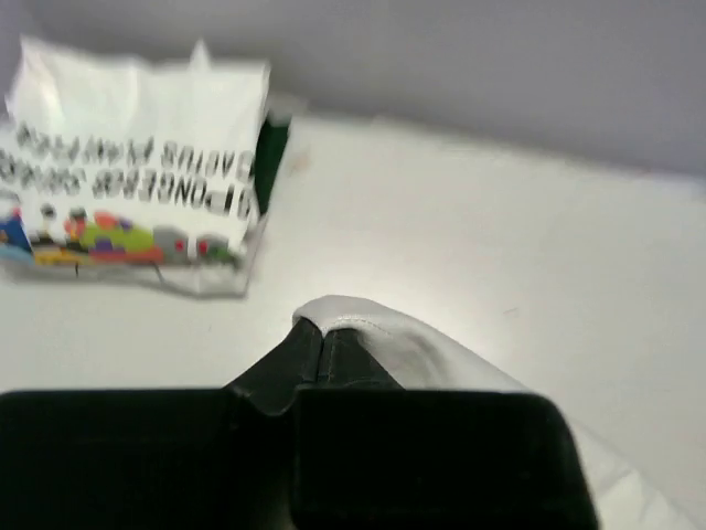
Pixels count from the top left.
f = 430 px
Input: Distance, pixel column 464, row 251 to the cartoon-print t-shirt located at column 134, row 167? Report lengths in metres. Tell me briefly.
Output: Straight line: 0.32 meters.
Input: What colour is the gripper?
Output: The gripper is black.
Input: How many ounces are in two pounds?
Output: There are 32 ounces in two pounds.
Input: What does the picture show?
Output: A robot-style gripper holds white cloth on a pale surface, with a folded printed item nearby.
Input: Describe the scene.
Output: A black gripper is pinching the edge of a piece of white fabric over a pale, shiny surface. At the upper left is a folded white item printed with dark lettering and colourful pictures. A plain greyish wall runs along the back.
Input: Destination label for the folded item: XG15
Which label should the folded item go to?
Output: Label XG15
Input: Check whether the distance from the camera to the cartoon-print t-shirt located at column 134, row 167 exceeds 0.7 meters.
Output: No
